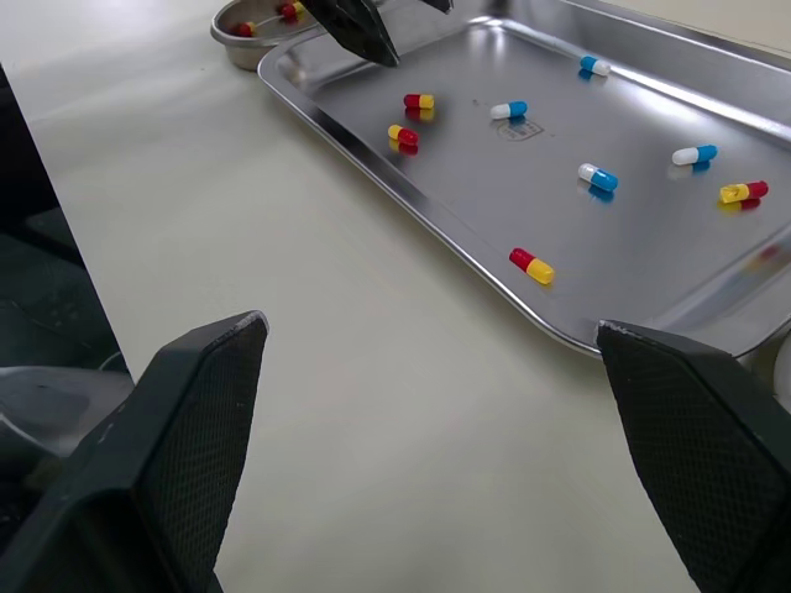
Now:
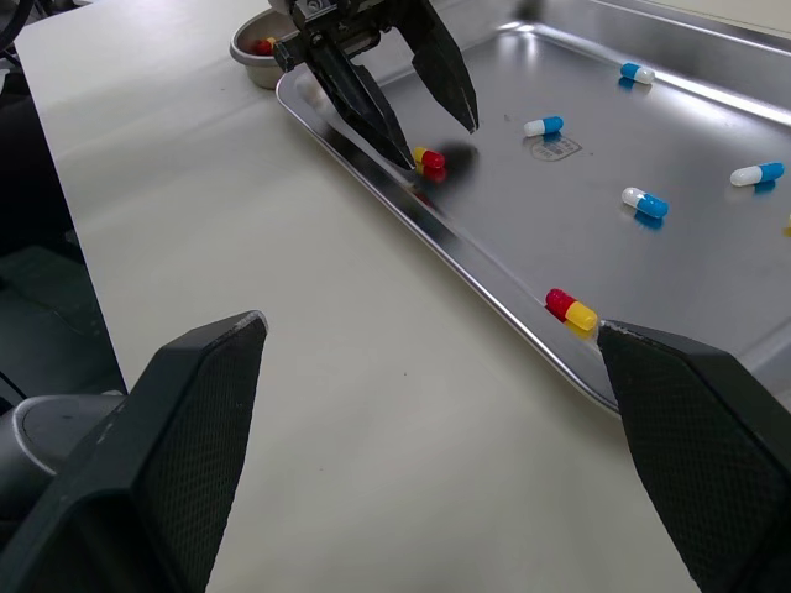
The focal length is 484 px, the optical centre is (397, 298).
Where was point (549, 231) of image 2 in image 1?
[513, 201]
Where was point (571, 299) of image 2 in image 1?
[531, 257]
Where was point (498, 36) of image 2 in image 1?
[469, 29]
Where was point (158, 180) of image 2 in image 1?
[141, 152]
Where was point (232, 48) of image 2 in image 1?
[213, 29]
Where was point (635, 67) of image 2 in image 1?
[593, 60]
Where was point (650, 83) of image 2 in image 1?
[606, 75]
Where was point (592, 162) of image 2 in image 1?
[553, 142]
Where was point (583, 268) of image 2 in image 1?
[543, 232]
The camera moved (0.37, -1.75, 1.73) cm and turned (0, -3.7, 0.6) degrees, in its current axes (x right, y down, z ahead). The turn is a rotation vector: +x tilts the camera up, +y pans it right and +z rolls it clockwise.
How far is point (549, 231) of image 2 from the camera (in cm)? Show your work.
In image 1: (513, 201)
Lens distortion: small
With the camera's turn undone = (513, 201) rotated by (0, 3.7, -0.6) degrees = (546, 198)
Parallax in y = 198 - 231 = -33 px
Pixels from centre = 198 - 298 = -100 px
Depth = (focal length * move down - pixels from centre * move ahead) / parallax = (484 * (-1.75) - (-100) * 1.73) / (-33) = (-847 - (-173)) / (-33) = -674 / (-33) = 20.4 cm
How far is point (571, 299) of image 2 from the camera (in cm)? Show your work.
In image 1: (531, 257)
Lens distortion: small
With the camera's turn undone = (531, 257) rotated by (0, 3.7, -0.6) degrees = (565, 255)
Parallax in y = 255 - 299 = -44 px
Pixels from centre = 255 - 298 = -43 px
Depth = (focal length * move down - pixels from centre * move ahead) / parallax = (484 * (-1.75) - (-43) * 1.73) / (-44) = (-847 - (-74.39)) / (-44) = -772.61 / (-44) = 17.6 cm
